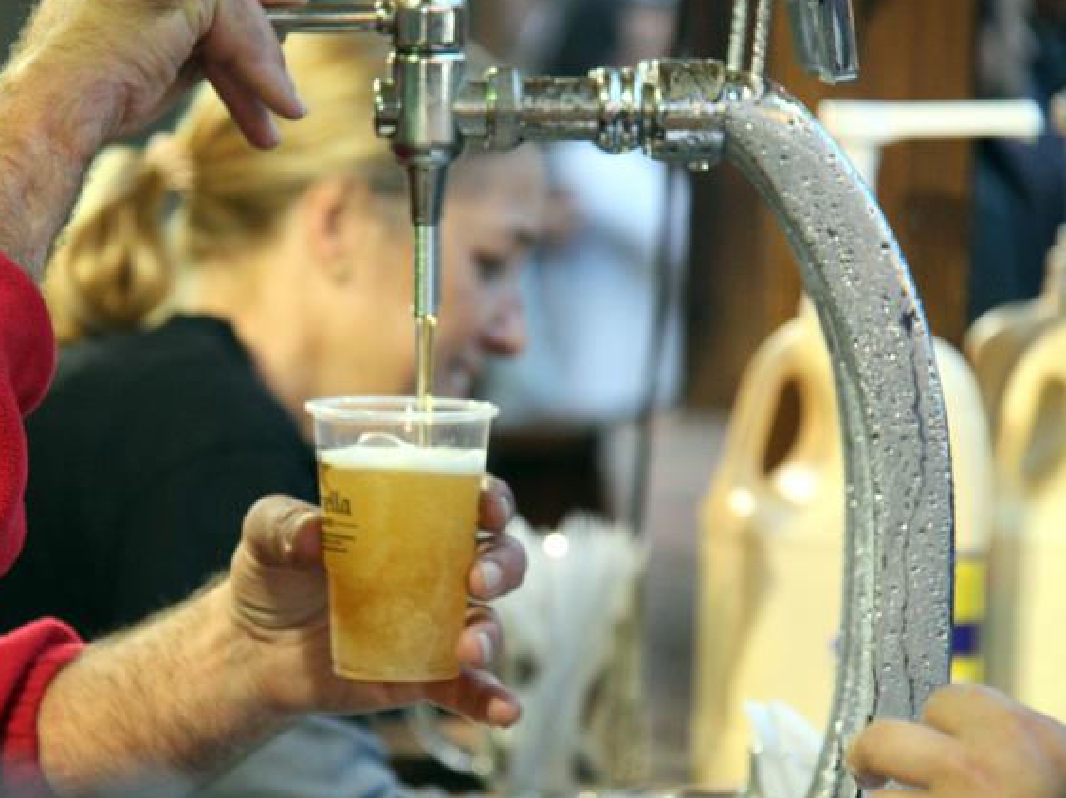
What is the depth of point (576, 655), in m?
3.108
